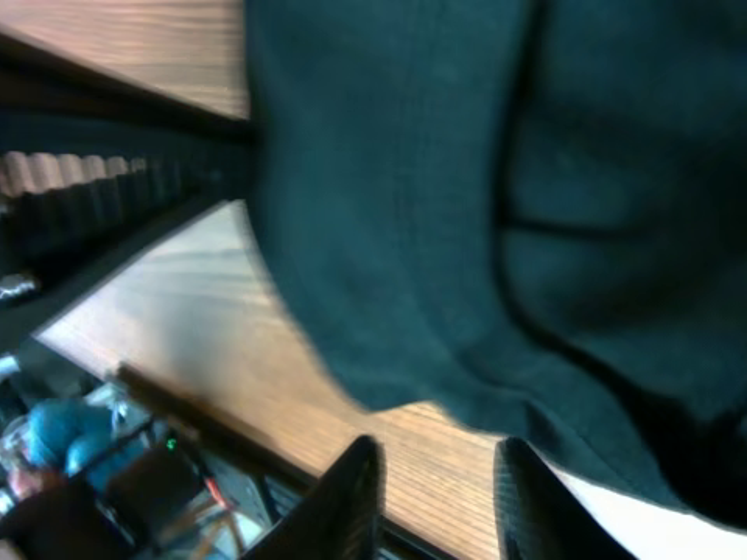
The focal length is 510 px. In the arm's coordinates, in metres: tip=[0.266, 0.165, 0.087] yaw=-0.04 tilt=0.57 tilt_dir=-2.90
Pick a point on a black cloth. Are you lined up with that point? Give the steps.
Black cloth: at (595, 196)
Going straight down, the gripper lands at: (506, 368)
Gap right in the image ≈ 0.009 m
Gap up in the image ≈ 0.038 m
Image right, in the arm's axes = (cos(yaw), sin(yaw)) = (cos(-0.04), sin(-0.04)) = (0.999, -0.040)
Image up, in the arm's axes = (-sin(yaw), cos(yaw)) = (0.040, 0.999)
Move = gap right * image right + gap up * image up = 0.009 * (0.999, -0.040) + 0.038 * (0.040, 0.999) = (0.011, 0.038) m
New position = tip + move = (0.266, 0.165) + (0.011, 0.038) = (0.277, 0.203) m
Distance to move = sqrt(0.011^2 + 0.038^2) = 0.040 m
Lined up (within 0.02 m)? 0.040 >= 0.02, so no
